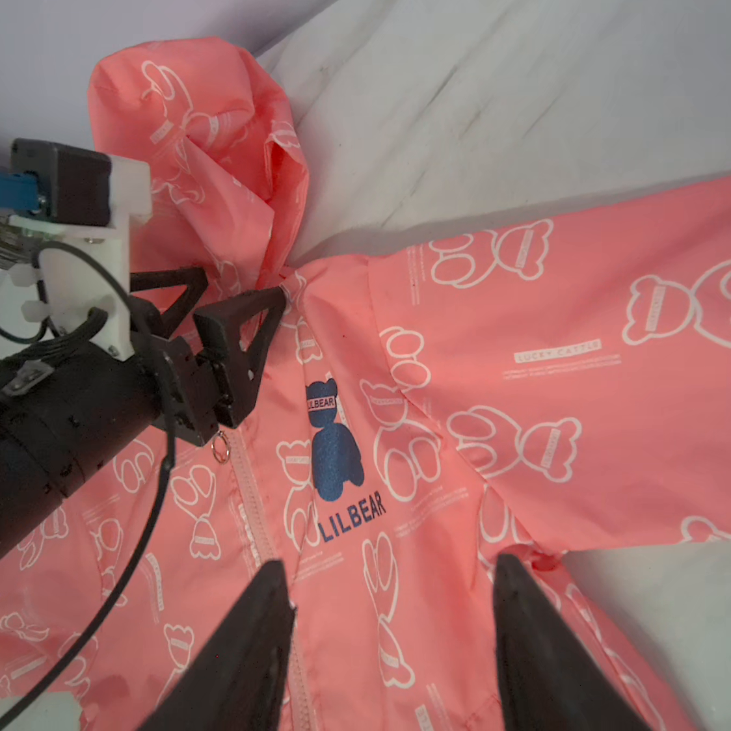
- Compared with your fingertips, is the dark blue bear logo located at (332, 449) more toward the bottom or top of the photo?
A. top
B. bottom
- A
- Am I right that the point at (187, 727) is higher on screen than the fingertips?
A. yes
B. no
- B
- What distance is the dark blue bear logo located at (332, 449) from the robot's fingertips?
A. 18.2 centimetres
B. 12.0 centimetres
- A
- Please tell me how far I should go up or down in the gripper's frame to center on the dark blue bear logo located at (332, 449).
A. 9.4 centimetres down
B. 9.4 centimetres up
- A
